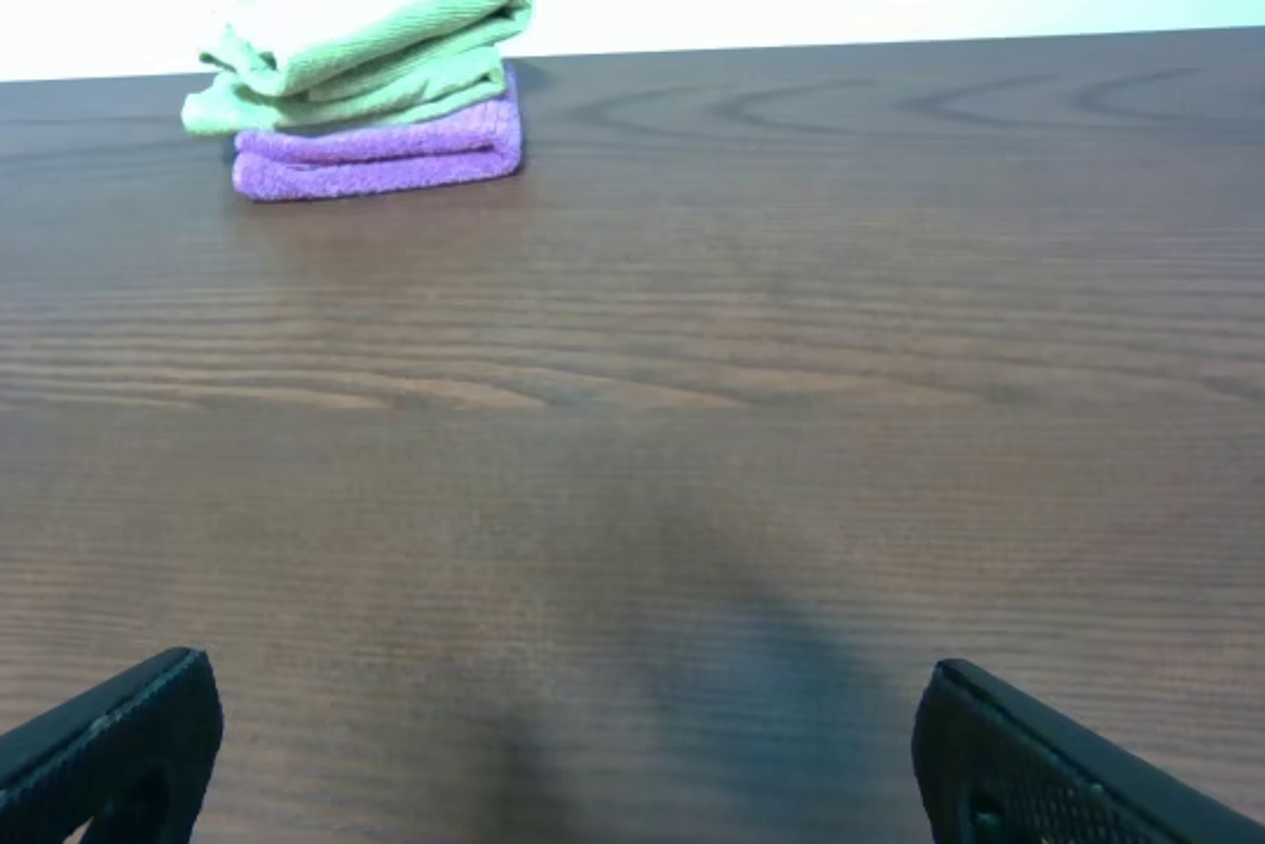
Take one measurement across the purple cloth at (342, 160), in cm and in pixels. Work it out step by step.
True size ≈ 15.4 cm
Edge pixels: (235, 186), (517, 119)
Size in the image = √((517 − 235)² + (186 − 119)²) = 290 px
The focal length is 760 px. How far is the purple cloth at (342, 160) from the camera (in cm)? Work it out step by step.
Depth = focal length × true size / size in the image = 760 × 15.4 / 290 = 40.4 cm
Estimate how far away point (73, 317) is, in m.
0.348
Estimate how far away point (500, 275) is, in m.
0.349
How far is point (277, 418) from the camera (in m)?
0.293
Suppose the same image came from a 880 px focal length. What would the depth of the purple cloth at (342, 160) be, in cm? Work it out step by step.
Depth = focal length × true size / size in the image = 880 × 15.4 / 290 = 46.7 cm
